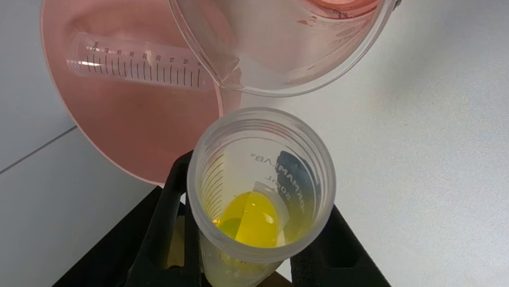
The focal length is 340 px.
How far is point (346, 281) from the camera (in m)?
0.074
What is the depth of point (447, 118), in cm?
20.1
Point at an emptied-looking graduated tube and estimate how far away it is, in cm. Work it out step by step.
Pixel: (136, 61)
Edges: (139, 81), (145, 43)
Span in the image = √((145 - 139)² + (81 - 43)²) = 38 px
Real span ≈ 2.6 cm
Distance from the camera = focal length × real span / span in the image = 340 × 2.6 / 38 = 23.3 cm
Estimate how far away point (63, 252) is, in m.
0.622
